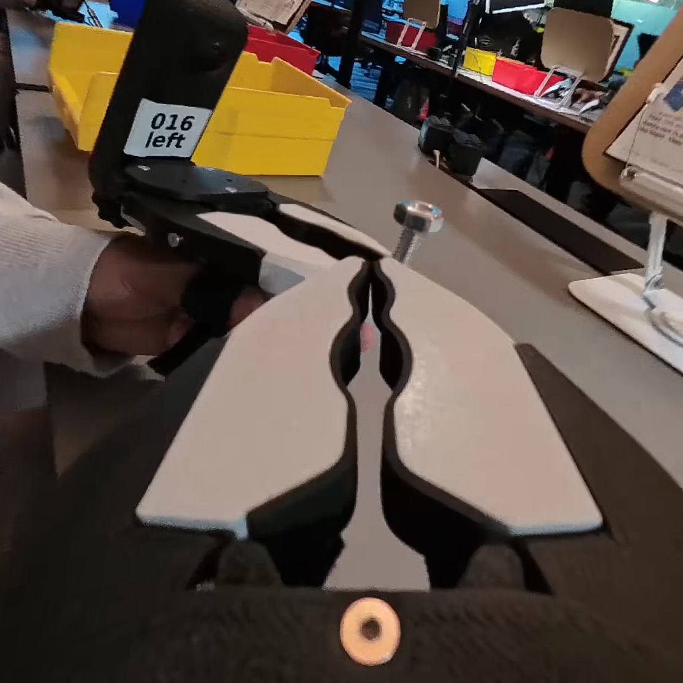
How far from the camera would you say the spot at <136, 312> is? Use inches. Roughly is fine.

9

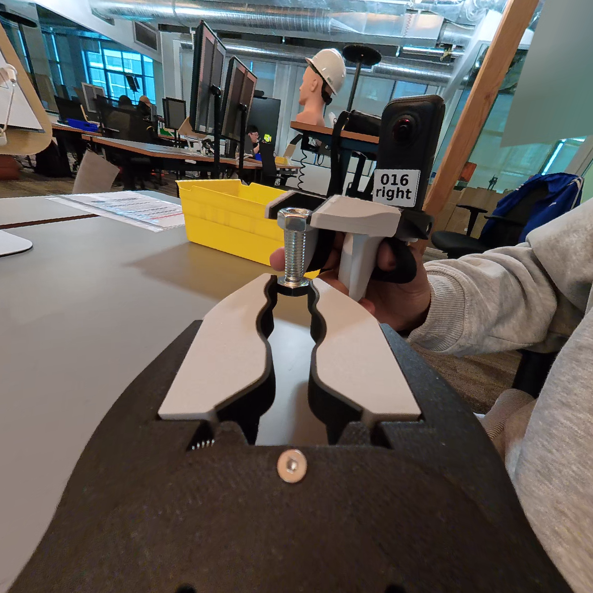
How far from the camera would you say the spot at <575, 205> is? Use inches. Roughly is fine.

60

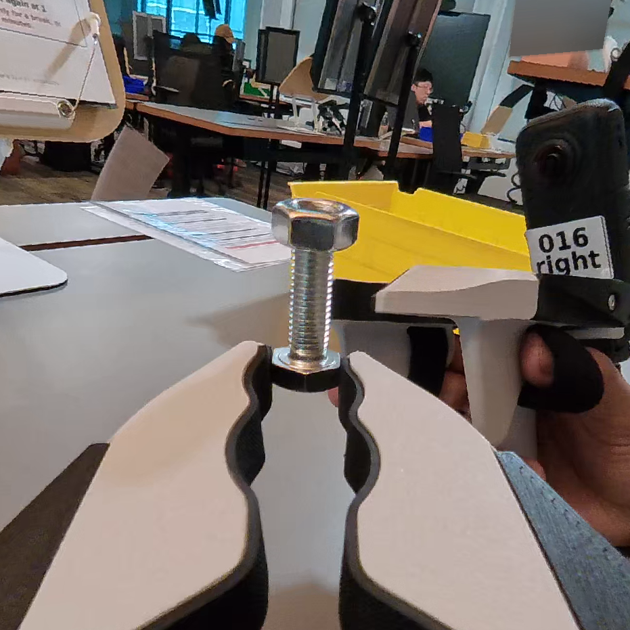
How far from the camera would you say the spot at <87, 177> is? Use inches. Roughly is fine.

186

